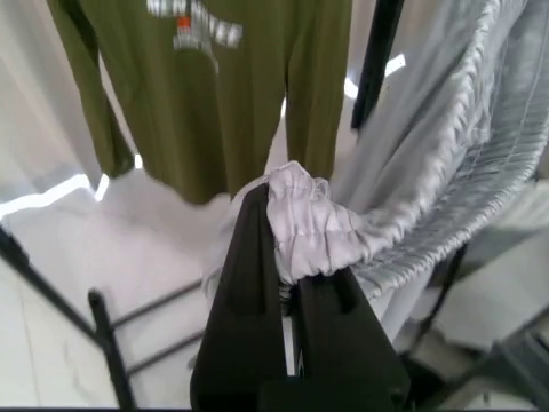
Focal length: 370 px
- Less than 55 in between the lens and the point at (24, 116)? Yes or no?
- Yes
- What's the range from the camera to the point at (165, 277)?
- Around 109.8 cm
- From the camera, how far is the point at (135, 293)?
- Around 106.3 cm
